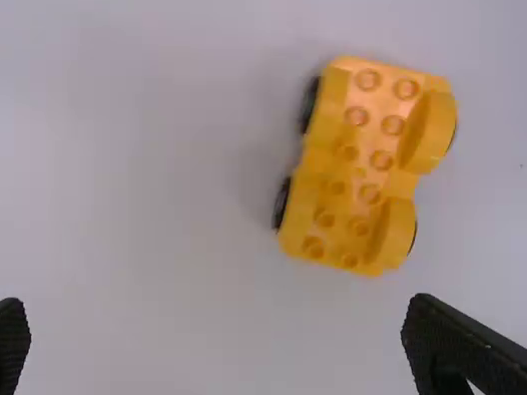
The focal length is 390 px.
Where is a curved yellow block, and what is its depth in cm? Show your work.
Position in the image: (381, 129)
Endpoints: (340, 267), (398, 67)
Size in pixels = sqrt((398 - 340)^2 + (267 - 67)^2) = 208 px
Actual size ≈ 8.9 cm
Distance from the camera = focal length * actual size / size in pixels = 390 * 8.9 / 208 = 16.7 cm
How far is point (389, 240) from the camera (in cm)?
16.2
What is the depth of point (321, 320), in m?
0.213
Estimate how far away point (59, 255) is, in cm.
22.7
